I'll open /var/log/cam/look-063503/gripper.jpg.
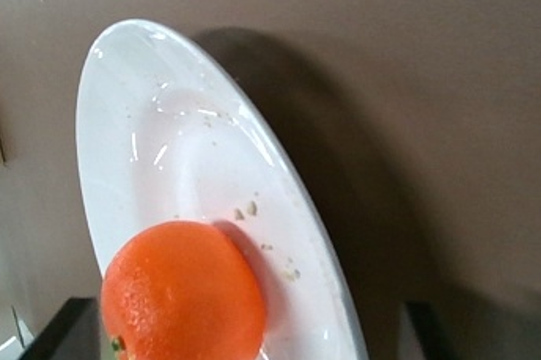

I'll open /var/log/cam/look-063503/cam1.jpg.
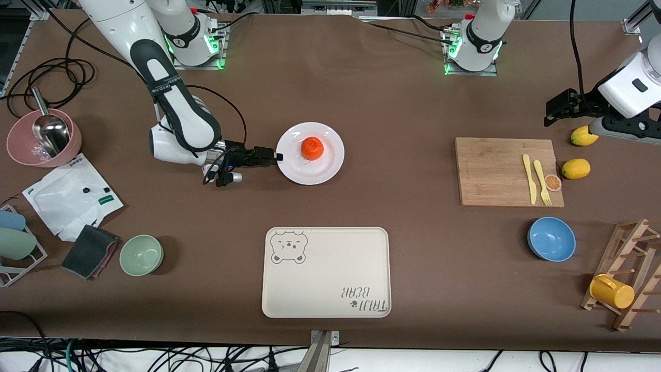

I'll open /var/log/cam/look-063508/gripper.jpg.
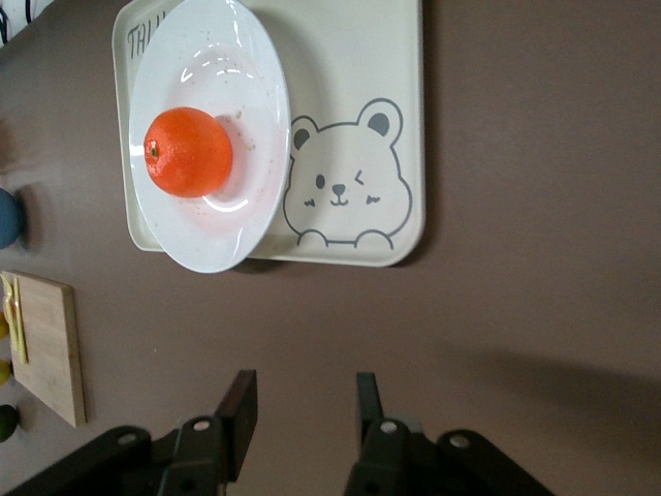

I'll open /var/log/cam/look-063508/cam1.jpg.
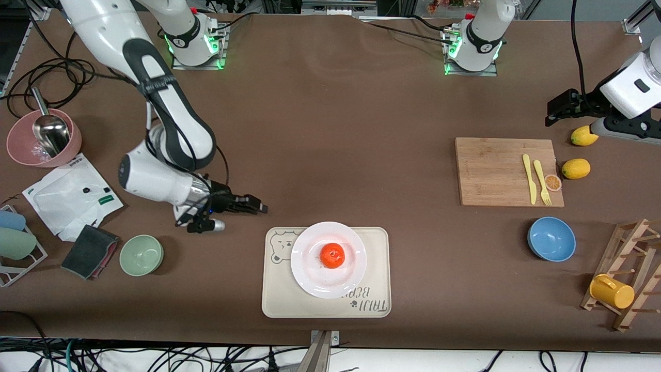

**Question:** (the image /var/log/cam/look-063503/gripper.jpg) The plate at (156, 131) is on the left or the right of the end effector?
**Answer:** I'd say left.

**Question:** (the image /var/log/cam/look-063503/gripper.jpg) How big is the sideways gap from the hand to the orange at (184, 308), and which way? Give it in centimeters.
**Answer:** Probably 3.1 cm to the left.

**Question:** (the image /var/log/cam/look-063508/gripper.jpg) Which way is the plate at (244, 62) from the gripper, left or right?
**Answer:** Going by the photo, left.

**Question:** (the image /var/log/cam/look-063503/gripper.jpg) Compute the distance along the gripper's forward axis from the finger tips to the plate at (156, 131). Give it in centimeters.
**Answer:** 13.1 cm.

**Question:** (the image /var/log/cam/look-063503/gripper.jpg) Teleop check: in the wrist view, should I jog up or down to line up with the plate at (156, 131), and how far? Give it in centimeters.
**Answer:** You need 3.1 cm up.

